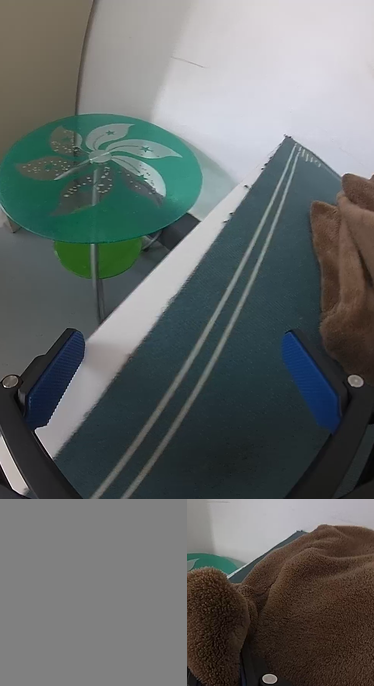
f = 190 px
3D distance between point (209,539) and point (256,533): 9.7 inches
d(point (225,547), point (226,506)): 7.3 inches
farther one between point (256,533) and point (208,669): Point (256,533)
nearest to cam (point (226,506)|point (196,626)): Point (196,626)
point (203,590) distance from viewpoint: 3.1 inches
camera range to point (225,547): 30.2 inches
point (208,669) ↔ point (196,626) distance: 0.8 inches
